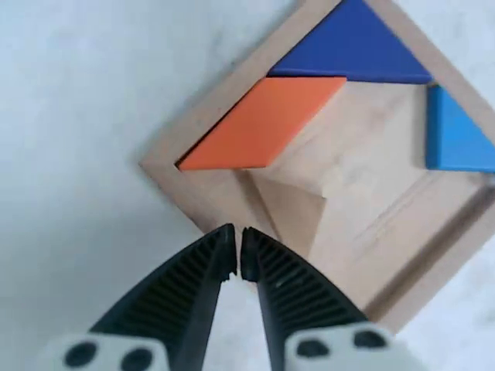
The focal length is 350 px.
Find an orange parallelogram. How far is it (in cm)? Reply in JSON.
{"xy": [263, 124], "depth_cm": 14.5}
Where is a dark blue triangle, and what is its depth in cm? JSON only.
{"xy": [352, 46], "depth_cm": 14.8}
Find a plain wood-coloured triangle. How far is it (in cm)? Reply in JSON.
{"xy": [298, 212], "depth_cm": 15.4}
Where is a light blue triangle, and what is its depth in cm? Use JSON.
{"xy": [456, 131], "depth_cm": 14.9}
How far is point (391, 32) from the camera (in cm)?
14.9
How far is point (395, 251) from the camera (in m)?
0.16
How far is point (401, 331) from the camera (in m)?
0.16
